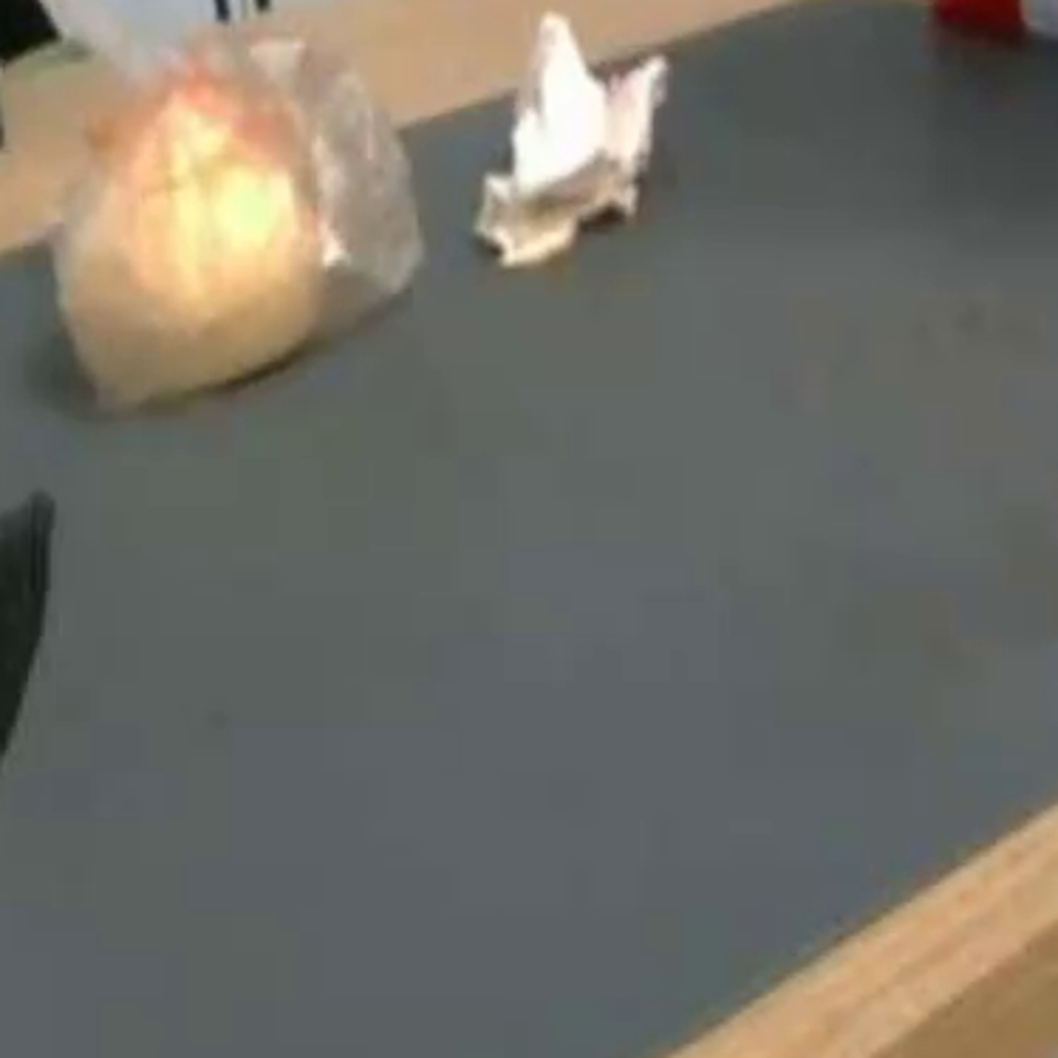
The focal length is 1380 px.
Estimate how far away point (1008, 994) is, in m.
0.216
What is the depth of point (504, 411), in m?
0.360
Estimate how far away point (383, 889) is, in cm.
23.7
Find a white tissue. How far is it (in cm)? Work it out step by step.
Location: (584, 134)
Edge pixels: (512, 133), (641, 177)
Span in the image = sqrt((641 - 512)**2 + (177 - 133)**2) = 136 px
Actual span ~ 4.6 cm
Depth = focal length * actual span / span in the image = 1380 * 4.6 / 136 = 46.7 cm
